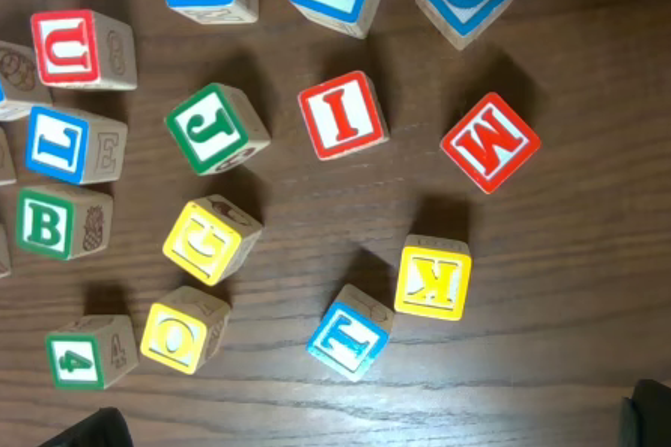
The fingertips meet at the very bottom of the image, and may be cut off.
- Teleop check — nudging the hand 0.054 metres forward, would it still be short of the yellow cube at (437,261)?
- yes
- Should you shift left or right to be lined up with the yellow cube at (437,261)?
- Confirmed: right.
